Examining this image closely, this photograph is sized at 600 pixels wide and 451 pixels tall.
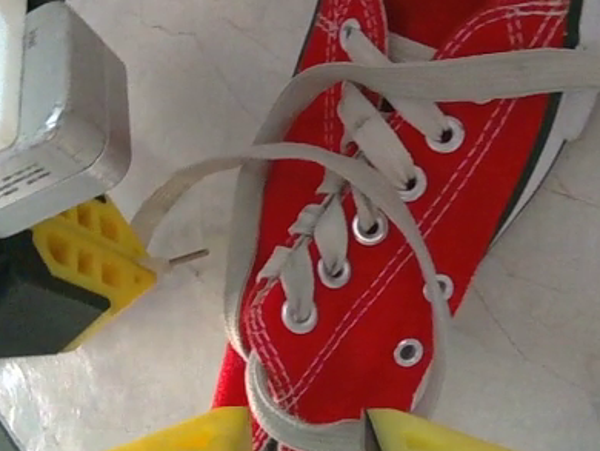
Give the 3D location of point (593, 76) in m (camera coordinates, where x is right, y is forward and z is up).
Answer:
(0.074, 0.152, 0.038)

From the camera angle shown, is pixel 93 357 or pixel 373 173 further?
pixel 93 357

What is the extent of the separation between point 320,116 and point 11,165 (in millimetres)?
93

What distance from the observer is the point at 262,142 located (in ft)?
0.652

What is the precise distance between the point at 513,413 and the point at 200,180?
0.147 m

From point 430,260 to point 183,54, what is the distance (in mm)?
167

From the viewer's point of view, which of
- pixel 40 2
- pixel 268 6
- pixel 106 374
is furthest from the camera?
pixel 106 374

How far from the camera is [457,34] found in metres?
0.153

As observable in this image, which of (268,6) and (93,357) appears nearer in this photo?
(268,6)

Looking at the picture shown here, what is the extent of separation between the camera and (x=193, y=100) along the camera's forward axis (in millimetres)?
260

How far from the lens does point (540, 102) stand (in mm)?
151

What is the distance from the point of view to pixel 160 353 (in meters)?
0.268

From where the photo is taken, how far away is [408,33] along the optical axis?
0.169 meters

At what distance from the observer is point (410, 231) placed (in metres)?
0.148

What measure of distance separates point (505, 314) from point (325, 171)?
0.073 meters

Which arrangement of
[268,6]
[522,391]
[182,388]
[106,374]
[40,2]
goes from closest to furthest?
[40,2] < [522,391] < [268,6] < [182,388] < [106,374]

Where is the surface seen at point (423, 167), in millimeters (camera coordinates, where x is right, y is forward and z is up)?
(32, 158, 15)

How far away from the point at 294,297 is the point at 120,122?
59 mm

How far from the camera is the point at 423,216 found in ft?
0.516

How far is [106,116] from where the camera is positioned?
13.1 cm

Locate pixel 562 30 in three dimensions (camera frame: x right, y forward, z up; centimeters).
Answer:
(6.4, 14.7, 4.8)

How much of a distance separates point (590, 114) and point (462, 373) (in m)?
0.089

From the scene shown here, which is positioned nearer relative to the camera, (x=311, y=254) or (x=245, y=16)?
(x=311, y=254)
